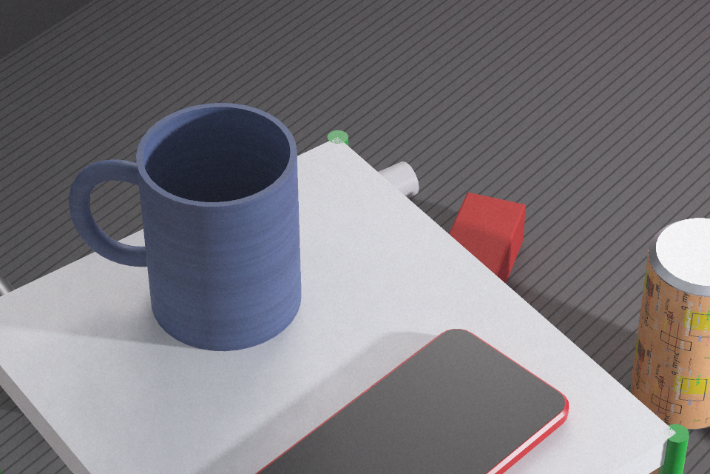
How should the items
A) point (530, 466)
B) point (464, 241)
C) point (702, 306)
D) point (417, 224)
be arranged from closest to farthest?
point (530, 466), point (417, 224), point (702, 306), point (464, 241)

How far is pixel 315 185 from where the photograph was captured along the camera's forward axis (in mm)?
1030

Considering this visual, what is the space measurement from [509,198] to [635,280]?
0.372 feet

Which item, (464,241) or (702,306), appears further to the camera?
(464,241)

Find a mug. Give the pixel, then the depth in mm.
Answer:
(210, 247), 897 mm

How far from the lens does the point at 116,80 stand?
1471 millimetres

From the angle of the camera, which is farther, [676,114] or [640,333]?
[676,114]

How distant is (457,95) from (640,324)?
324 millimetres

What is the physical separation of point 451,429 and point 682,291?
0.286 metres

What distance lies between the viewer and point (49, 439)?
91.9 centimetres

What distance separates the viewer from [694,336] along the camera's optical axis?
1.154 m

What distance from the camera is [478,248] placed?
50.53 inches

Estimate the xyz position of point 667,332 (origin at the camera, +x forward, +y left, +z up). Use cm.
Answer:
(116.2, -18.3, -5.6)

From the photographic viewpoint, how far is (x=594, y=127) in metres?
1.428

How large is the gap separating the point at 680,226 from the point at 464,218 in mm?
182

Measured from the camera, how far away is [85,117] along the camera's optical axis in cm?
143.9

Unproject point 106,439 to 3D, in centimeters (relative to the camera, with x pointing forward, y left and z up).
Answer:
(90.2, 11.3, -9.2)

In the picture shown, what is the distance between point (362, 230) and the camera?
1004mm
